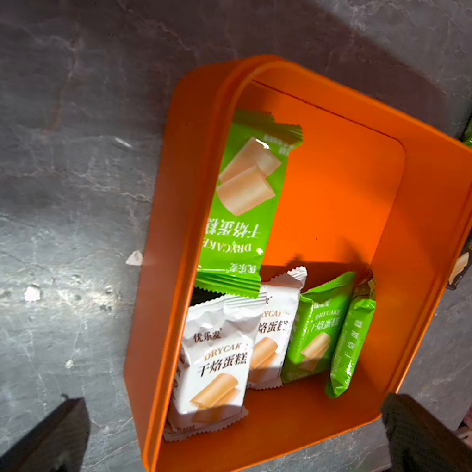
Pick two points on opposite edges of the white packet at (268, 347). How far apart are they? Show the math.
Physical size ≈ 8.0 cm
Edges: (259, 389), (286, 272)
Apparent size = √((286 - 259)² + (389 - 272)²) = 120 px
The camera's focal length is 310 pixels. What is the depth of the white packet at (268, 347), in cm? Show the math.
Distance = focal length × physical size / apparent size = 310 × 8.0 / 120 = 20.7 cm
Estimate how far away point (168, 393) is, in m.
0.127
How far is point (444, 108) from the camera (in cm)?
24.2
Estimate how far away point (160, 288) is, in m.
0.136
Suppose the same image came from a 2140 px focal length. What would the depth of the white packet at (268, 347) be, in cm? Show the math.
Distance = focal length × physical size / apparent size = 2140 × 8.0 / 120 = 142.7 cm
